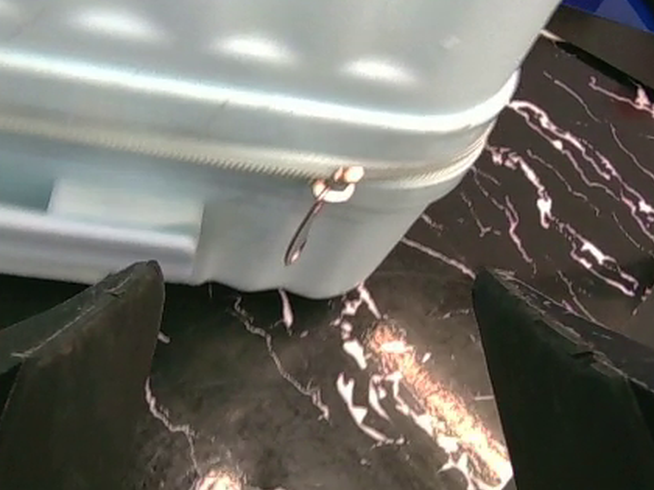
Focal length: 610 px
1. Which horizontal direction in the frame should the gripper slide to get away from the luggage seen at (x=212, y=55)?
Right.
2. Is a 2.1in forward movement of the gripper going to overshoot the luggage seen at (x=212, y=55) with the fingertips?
Yes.
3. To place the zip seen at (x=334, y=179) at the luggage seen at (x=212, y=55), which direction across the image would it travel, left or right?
Left.
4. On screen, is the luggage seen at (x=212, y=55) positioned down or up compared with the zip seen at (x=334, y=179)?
Up.
